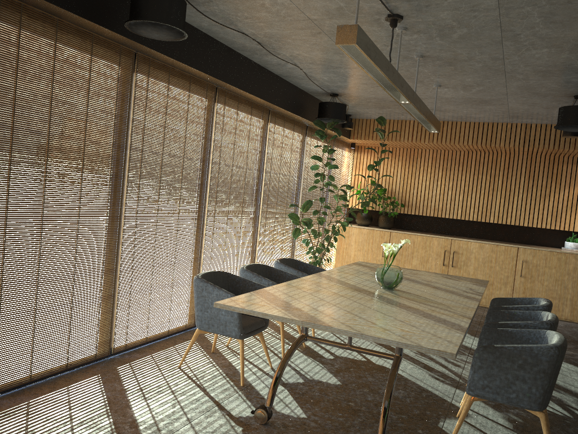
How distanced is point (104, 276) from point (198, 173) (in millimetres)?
1784

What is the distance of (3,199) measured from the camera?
3.83 metres

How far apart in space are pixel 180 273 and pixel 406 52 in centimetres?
361

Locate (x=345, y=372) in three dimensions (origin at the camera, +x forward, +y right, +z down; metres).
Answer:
(5.33, 0.60, 1.65)

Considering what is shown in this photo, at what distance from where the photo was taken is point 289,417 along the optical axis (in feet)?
13.5

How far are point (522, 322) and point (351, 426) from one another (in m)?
1.82

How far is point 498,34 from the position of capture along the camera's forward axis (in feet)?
15.3

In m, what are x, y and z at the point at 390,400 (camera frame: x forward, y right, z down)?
(3.67, 0.75, 1.35)

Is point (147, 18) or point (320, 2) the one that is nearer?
point (147, 18)

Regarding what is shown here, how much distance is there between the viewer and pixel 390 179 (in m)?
11.1

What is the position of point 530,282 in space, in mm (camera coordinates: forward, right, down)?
(9431, 4557, 1239)

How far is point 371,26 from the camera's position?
4800mm

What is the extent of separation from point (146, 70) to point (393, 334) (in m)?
3.56

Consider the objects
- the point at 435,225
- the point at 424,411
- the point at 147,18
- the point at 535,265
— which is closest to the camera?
the point at 147,18

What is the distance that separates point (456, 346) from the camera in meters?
3.33

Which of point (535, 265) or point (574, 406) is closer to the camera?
point (574, 406)

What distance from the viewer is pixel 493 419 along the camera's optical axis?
4478 millimetres

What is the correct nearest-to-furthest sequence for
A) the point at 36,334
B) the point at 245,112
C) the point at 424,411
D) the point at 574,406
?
the point at 36,334
the point at 424,411
the point at 574,406
the point at 245,112

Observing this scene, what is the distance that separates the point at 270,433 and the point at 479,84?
510 cm

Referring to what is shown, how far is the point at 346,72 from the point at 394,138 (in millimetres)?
3614

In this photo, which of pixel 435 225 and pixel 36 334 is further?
pixel 435 225

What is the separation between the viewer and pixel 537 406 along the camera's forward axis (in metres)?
3.67

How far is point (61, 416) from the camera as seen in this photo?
148 inches
